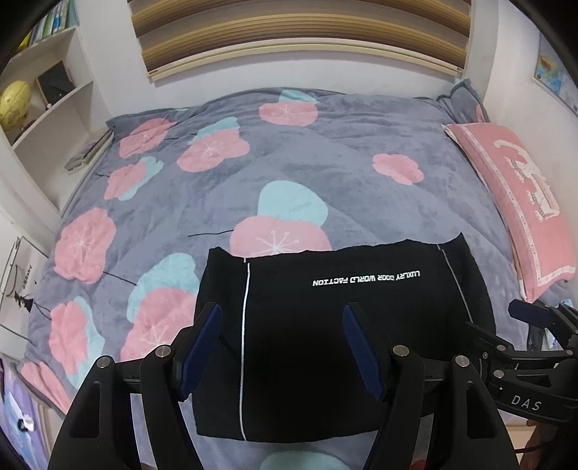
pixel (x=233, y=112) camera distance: 73.6 cm
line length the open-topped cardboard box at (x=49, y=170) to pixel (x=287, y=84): not in the image
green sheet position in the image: not in frame
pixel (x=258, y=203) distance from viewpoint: 50.0 cm
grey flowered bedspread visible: yes
